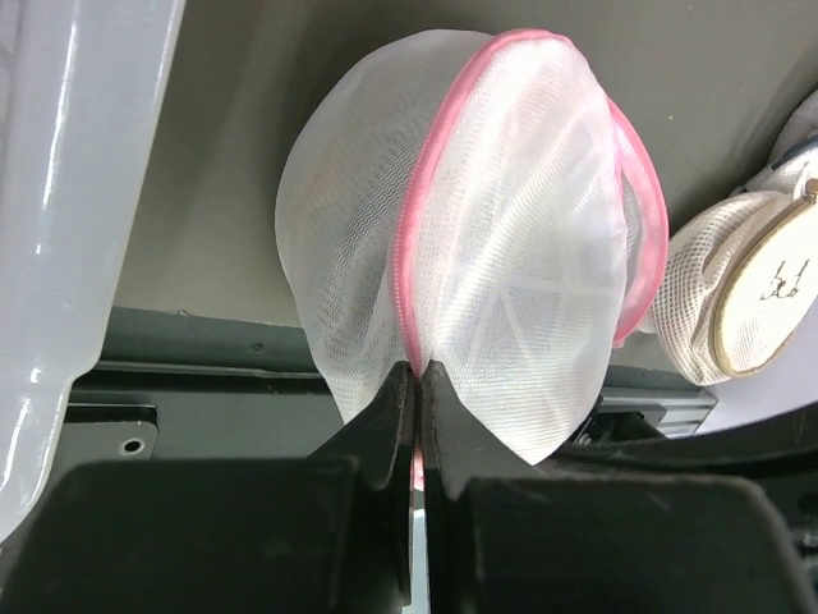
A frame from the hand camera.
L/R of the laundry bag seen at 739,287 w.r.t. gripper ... right
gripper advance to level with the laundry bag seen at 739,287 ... 7.1 inches
